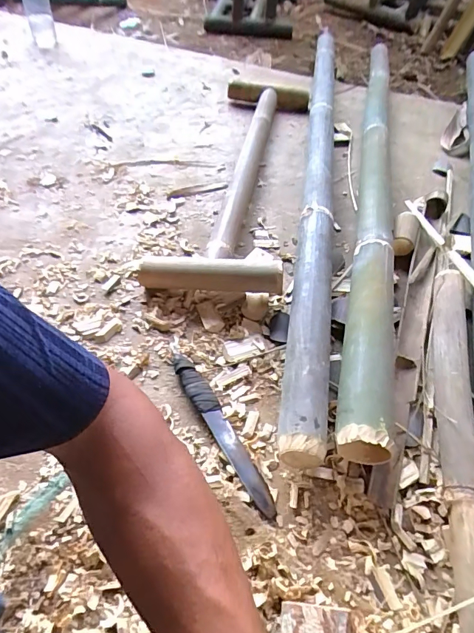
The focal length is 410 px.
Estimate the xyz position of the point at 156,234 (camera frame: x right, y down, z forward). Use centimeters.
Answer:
(-16.0, -16.2, 81.6)

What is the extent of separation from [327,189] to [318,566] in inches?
25.67

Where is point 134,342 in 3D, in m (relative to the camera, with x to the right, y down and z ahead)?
(-0.165, 0.041, 0.666)

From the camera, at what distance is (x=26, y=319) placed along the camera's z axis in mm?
226

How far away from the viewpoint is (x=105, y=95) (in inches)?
43.40

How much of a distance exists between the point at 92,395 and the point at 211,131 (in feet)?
3.25

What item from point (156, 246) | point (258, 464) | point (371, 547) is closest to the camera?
point (371, 547)

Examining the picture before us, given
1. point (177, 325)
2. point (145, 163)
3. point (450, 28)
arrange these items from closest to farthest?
point (177, 325) → point (145, 163) → point (450, 28)

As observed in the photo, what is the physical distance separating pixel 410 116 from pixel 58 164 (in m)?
0.95

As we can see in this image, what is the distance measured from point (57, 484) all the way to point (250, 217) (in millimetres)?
602

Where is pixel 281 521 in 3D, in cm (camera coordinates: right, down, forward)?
(5.5, 25.2, 50.6)

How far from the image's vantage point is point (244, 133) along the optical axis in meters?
1.07

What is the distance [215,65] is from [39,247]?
2.941 feet

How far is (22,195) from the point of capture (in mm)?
884

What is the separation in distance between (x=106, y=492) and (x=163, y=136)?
970 millimetres

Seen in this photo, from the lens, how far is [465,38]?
74.39 inches

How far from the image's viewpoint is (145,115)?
3.551 feet

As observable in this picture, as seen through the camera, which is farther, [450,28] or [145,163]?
[450,28]

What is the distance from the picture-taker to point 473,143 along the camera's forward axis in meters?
1.04

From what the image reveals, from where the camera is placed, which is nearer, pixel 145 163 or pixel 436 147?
pixel 145 163

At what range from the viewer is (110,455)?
24.8 centimetres

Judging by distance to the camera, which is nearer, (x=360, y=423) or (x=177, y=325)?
(x=360, y=423)

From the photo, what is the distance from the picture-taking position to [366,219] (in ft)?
2.54
